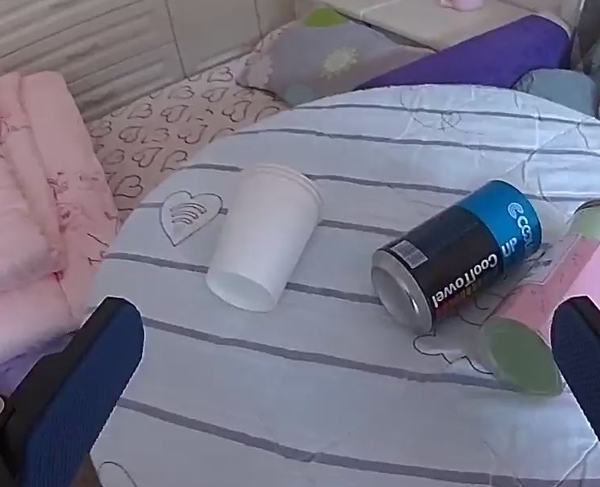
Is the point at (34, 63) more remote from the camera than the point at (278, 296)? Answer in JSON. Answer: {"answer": true}
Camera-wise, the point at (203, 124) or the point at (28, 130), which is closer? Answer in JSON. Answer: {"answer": "point at (28, 130)"}
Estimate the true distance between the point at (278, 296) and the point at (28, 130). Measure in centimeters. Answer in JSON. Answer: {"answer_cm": 103.8}
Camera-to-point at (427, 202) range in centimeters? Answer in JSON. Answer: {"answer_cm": 42.2}
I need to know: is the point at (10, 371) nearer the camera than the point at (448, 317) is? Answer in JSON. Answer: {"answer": false}
